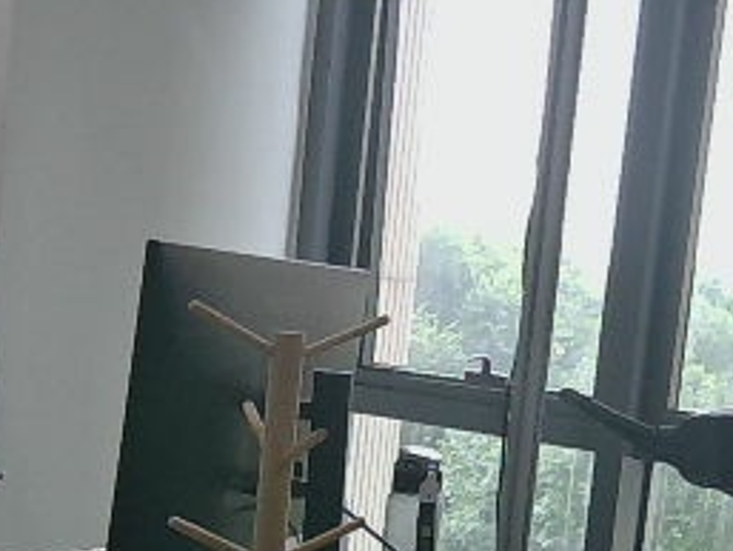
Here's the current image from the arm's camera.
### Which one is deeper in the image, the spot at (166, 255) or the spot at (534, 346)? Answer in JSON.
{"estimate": "spot at (534, 346)"}

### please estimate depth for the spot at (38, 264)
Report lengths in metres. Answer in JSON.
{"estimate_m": 2.61}

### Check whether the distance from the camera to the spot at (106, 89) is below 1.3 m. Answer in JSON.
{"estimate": false}

